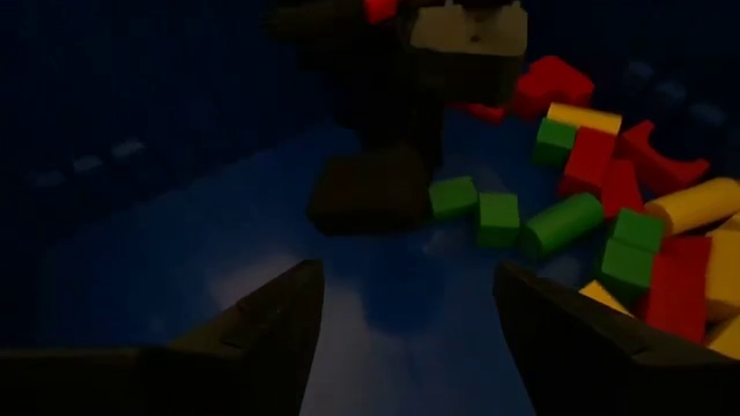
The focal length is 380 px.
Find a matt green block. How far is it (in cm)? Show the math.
Location: (556, 134)
Edges: (548, 165), (559, 123)
Size in the image = √((559 - 548)² + (165 - 123)²) = 43 px
Actual size ≈ 3.8 cm
Distance from the camera = focal length × actual size / size in the image = 380 × 3.8 / 43 = 33.6 cm
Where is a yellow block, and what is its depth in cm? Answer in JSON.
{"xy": [576, 116], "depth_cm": 33.3}
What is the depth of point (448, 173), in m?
0.343
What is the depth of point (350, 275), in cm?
29.3
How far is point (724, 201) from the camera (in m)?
0.273
